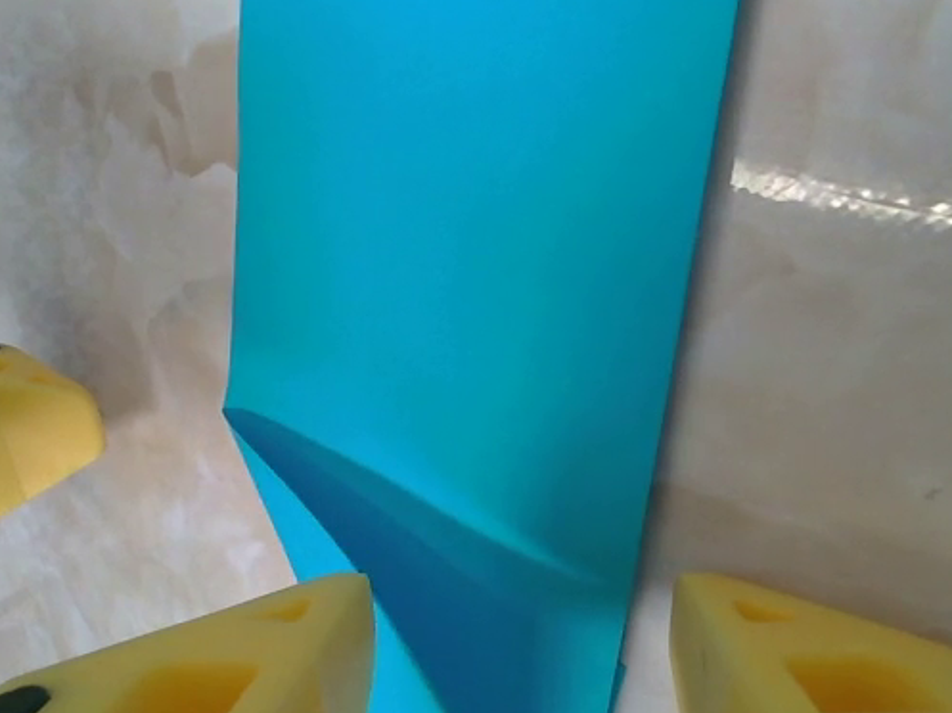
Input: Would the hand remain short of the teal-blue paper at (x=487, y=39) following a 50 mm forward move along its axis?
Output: no
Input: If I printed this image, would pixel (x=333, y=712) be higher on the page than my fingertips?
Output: No.
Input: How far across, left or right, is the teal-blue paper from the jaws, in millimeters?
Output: Close to 5 mm left.
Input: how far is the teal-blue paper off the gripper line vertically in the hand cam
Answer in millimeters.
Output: You need 63 mm up.
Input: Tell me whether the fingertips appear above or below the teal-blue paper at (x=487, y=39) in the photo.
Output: In the photo, the fingertips are below the teal-blue paper at (x=487, y=39).
